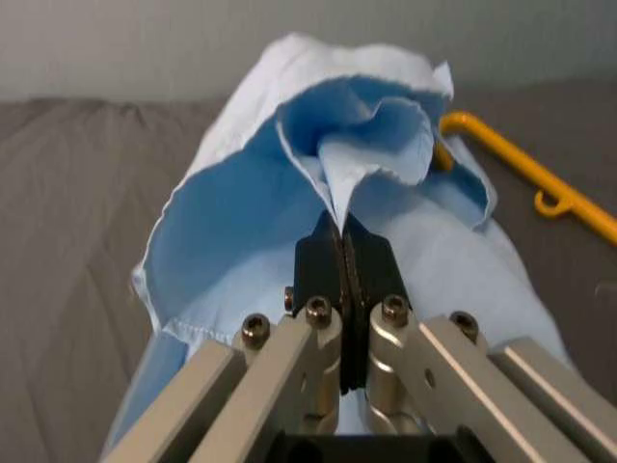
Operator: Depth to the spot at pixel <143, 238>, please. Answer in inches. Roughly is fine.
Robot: 15 in.
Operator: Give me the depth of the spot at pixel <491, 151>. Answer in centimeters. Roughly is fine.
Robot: 32 cm.
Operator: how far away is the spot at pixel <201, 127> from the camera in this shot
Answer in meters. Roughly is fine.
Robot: 0.49 m.
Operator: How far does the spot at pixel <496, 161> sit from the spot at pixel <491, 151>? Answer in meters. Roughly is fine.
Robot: 0.01 m.
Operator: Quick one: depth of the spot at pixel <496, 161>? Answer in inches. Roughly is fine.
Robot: 12 in.
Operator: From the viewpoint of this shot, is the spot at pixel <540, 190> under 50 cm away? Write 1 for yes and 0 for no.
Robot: 1
